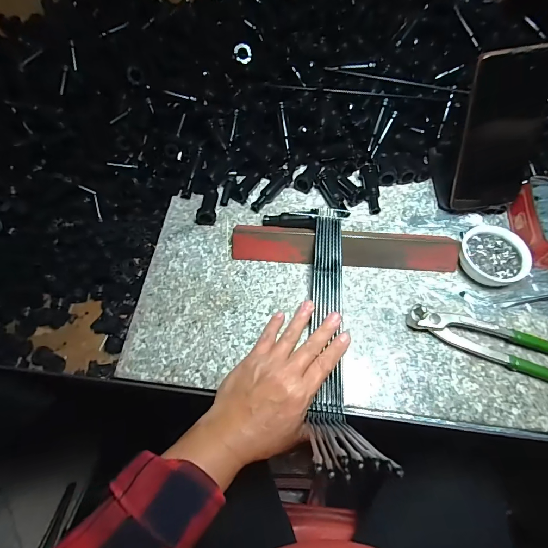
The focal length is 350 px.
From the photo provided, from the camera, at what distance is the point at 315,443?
1.073ft

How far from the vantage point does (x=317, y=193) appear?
1.529 ft

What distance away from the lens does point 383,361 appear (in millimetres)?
359

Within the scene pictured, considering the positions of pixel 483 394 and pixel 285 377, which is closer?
pixel 285 377

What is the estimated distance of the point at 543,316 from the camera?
385mm

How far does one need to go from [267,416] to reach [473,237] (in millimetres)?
320

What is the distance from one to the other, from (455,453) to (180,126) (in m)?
0.627

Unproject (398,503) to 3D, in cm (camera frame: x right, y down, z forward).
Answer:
(18.3, 33.6, 51.1)

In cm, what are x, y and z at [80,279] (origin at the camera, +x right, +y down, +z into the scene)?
(-22.7, 0.7, 40.9)

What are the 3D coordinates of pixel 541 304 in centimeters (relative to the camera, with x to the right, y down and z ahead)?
(30.1, 3.4, 39.3)

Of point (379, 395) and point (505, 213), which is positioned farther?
point (505, 213)

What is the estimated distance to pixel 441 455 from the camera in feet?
1.735

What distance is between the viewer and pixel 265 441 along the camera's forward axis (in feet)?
0.987

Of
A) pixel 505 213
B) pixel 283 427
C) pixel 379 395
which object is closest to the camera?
pixel 283 427

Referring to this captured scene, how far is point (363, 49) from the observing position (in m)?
0.477

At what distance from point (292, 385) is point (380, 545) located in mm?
362

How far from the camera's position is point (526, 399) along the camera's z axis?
13.52 inches

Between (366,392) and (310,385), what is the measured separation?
0.067 metres

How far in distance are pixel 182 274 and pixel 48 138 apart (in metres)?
0.247

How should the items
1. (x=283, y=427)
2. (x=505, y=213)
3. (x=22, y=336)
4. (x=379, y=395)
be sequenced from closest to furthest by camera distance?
1. (x=283, y=427)
2. (x=379, y=395)
3. (x=22, y=336)
4. (x=505, y=213)

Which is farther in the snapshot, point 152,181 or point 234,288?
point 152,181

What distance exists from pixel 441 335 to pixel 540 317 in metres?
0.120

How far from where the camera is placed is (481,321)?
0.378m
